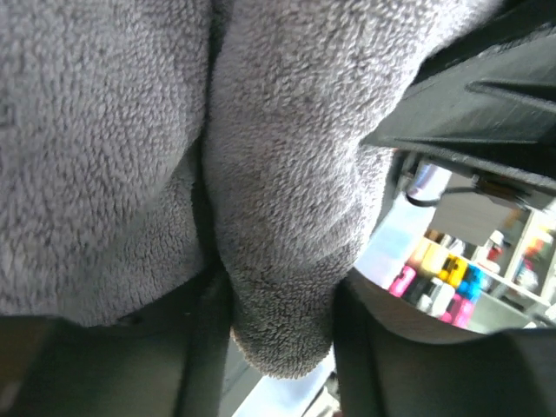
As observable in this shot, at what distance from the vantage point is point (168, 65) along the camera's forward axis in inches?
3.10

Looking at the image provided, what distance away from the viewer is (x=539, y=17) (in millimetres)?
74

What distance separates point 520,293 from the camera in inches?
155.10

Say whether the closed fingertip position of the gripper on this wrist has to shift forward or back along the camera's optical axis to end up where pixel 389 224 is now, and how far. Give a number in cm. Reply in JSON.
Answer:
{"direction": "forward", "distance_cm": 31.8}

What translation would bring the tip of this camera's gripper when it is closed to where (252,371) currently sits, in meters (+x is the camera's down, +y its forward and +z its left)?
(0.117, 0.140, 0.026)

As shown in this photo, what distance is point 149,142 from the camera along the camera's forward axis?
82 mm

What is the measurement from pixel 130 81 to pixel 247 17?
0.029 m

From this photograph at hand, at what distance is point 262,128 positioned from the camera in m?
0.083

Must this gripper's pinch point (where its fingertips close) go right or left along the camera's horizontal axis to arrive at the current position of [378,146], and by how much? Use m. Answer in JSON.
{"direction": "right", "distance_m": 0.029}

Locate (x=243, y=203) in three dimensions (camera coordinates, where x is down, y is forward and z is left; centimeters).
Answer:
(-0.2, 9.5, 1.1)

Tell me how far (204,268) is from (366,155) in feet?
0.219

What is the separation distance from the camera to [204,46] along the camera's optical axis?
0.082 metres

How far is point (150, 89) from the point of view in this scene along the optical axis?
78 mm

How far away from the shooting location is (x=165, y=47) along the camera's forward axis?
3.02 inches

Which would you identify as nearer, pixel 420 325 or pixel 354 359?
pixel 420 325

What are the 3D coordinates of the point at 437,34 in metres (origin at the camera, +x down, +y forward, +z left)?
(-0.039, 0.073, -0.034)

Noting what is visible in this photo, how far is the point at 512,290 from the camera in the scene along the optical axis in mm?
3983

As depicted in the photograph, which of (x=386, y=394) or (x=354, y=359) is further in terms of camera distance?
(x=354, y=359)

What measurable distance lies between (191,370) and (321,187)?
55 mm

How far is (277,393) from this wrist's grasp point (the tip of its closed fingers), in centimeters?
30.1

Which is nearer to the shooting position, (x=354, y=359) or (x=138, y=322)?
(x=138, y=322)

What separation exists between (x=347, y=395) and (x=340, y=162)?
70 mm

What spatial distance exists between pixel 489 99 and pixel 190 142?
0.081m

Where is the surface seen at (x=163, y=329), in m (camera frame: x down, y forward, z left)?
(0.023, 0.065, 0.023)

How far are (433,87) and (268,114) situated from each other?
0.139 ft
